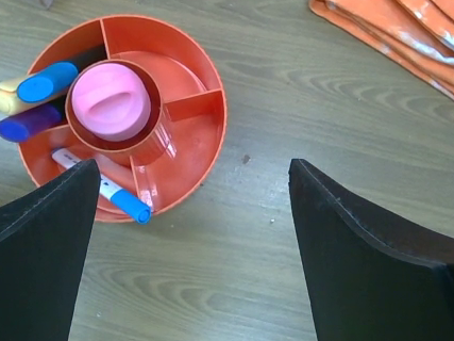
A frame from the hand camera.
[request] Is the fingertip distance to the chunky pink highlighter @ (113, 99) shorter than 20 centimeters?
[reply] yep
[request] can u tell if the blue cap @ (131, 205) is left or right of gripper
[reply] The lateral correction needed for the blue cap @ (131, 205) is to the left.
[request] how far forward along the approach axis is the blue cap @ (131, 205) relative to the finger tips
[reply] Depth-wise, along the approach, the blue cap @ (131, 205) lies in front of the fingers by 5 centimeters.
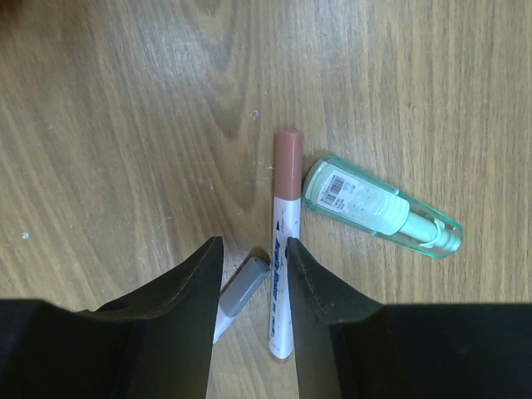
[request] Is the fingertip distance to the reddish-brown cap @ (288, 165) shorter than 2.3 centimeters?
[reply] nope
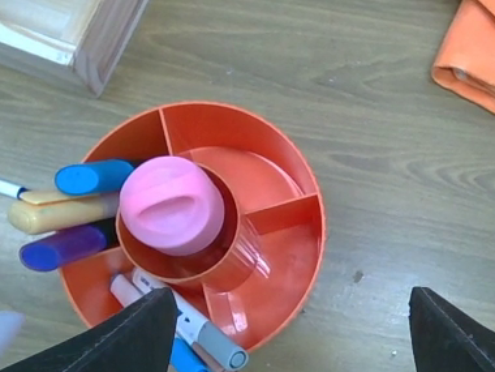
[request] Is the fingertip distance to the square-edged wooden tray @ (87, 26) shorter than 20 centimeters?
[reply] nope
